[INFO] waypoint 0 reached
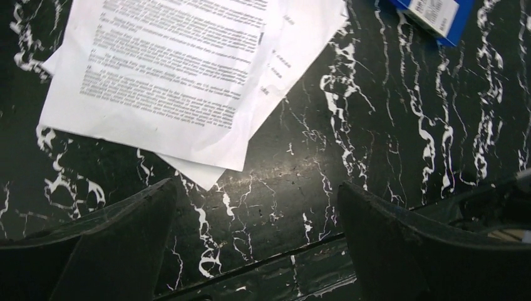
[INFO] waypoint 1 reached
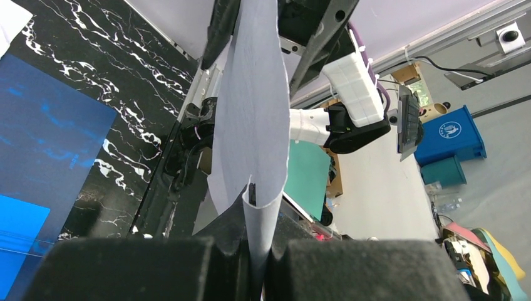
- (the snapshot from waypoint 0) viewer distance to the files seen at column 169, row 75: 0.29 meters.
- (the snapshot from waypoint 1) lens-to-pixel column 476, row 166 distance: 2.27 meters.
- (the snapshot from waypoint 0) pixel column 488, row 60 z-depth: 0.42 meters.
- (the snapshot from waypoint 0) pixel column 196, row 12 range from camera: 0.30 meters.
